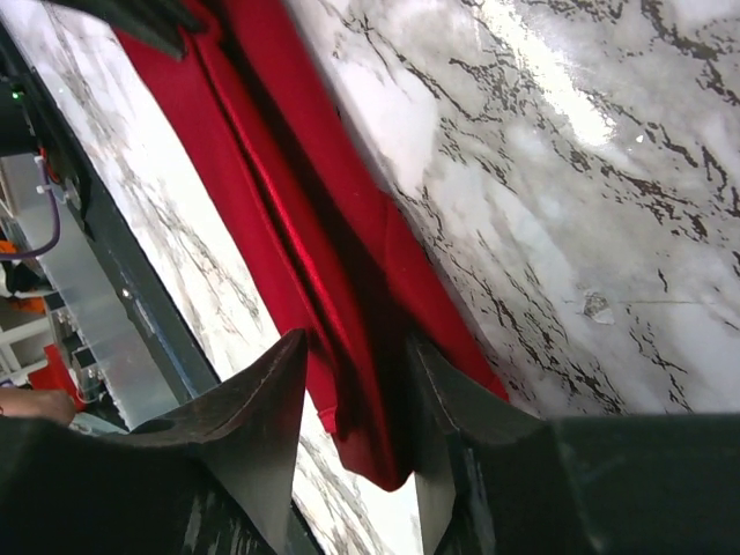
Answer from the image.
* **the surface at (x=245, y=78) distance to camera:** 146 millimeters
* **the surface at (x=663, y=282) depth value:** 93 millimeters
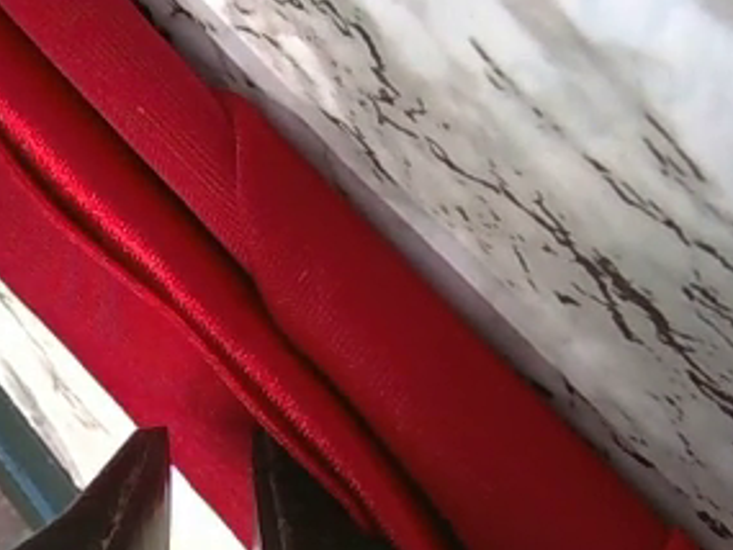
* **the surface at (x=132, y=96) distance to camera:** 112 millimeters
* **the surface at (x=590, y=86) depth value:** 76 millimeters
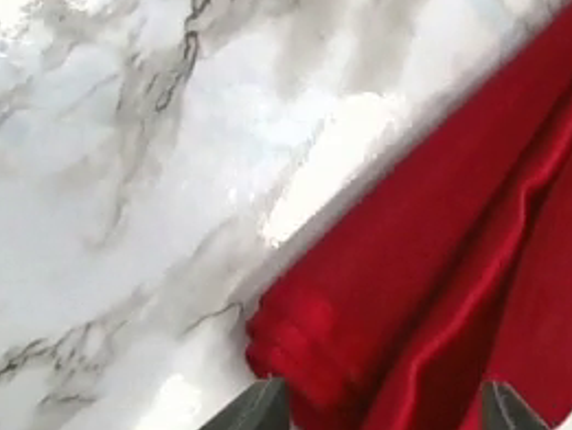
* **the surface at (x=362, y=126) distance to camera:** 234 millimeters
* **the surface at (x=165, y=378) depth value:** 213 millimeters
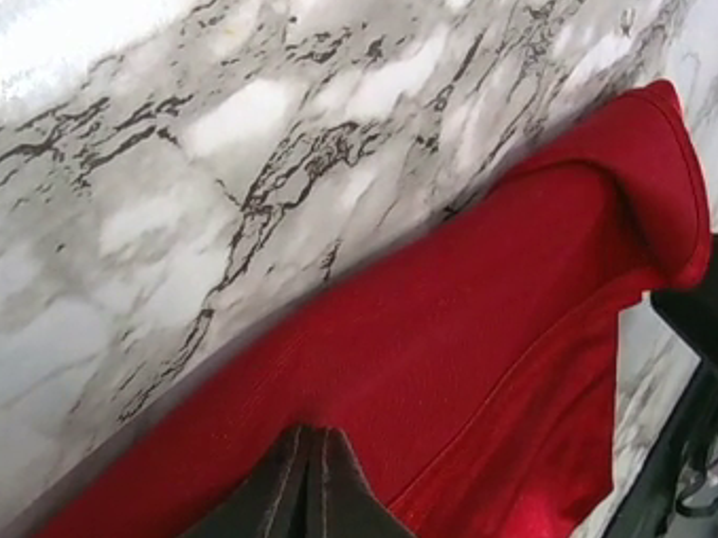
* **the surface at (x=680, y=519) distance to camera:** 612 millimeters
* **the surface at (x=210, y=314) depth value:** 125 millimeters
